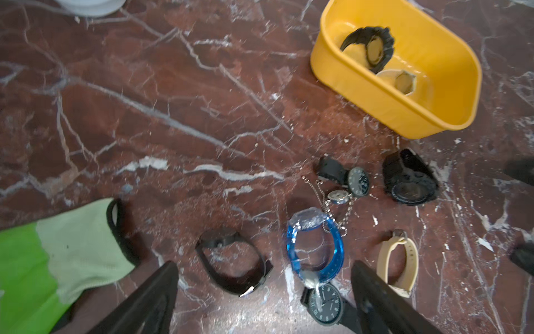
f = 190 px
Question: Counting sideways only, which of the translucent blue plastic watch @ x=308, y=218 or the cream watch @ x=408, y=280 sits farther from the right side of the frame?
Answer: the translucent blue plastic watch

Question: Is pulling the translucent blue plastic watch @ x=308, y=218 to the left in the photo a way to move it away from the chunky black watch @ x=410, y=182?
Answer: yes

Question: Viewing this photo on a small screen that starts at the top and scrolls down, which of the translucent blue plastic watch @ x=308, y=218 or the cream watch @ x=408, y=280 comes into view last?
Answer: the cream watch

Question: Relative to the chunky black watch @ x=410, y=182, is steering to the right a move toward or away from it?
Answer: toward

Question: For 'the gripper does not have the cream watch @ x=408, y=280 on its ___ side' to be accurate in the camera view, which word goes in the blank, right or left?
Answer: left

